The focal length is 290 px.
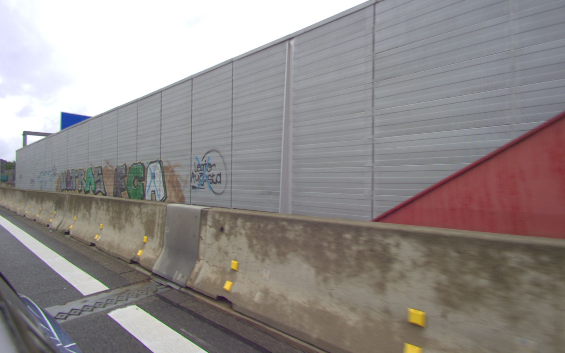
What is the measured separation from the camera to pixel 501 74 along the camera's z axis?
4.07 metres

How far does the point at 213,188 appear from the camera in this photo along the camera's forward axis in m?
8.41

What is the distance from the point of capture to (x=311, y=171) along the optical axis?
6213 mm

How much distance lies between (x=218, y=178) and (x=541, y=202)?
6.98m

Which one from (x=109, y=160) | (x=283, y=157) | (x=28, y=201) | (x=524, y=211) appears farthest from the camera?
(x=109, y=160)

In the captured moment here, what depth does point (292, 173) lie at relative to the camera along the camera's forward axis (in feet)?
21.5

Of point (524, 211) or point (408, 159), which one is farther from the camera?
point (408, 159)

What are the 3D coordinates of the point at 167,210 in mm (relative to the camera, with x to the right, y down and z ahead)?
(-3828, 1194, 10198)

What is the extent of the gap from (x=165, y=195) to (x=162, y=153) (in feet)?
4.86

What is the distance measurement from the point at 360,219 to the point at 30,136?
4531 cm

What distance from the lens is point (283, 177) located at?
6.73 meters

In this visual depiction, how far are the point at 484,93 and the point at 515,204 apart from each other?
2.36 metres

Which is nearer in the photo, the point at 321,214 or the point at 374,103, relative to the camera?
the point at 374,103

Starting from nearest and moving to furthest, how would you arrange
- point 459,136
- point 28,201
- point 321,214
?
point 459,136, point 321,214, point 28,201

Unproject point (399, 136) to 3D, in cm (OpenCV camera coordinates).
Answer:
(206, -65, 498)

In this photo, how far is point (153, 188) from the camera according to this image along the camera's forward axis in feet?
35.6

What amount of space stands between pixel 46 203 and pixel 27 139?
118 feet

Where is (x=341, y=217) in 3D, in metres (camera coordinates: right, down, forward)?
(1.21, 0.78, 5.65)

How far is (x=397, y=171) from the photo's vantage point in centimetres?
500

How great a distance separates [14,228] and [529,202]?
1235 cm

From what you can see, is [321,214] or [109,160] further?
[109,160]

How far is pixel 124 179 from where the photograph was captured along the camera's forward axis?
41.2 feet

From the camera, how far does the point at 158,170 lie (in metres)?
10.7
